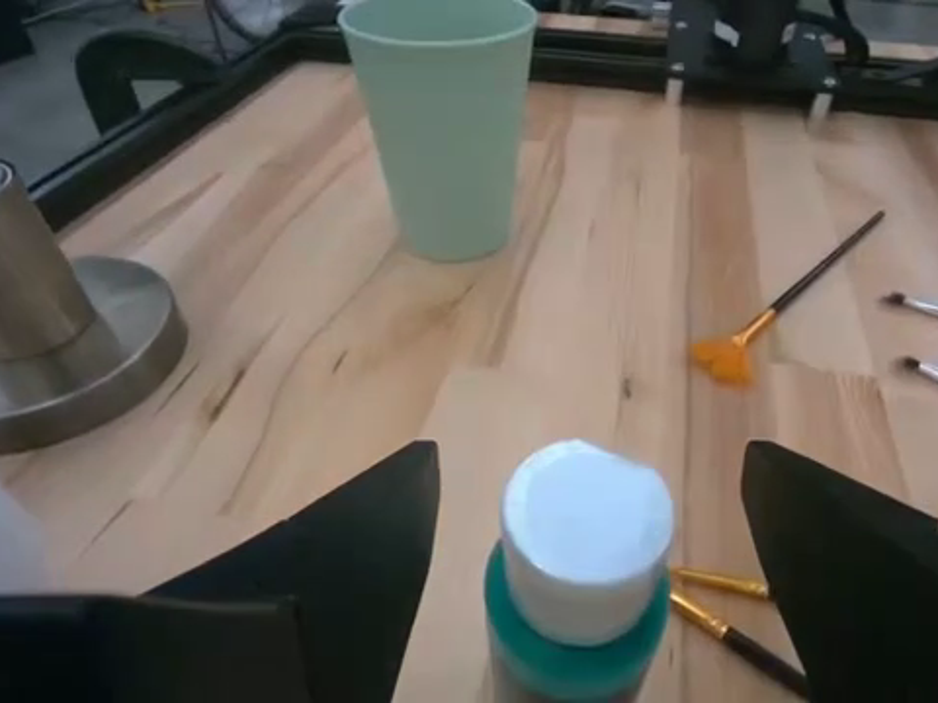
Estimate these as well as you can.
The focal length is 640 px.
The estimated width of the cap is 2.4 cm.
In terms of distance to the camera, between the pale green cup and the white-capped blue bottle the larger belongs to the pale green cup.
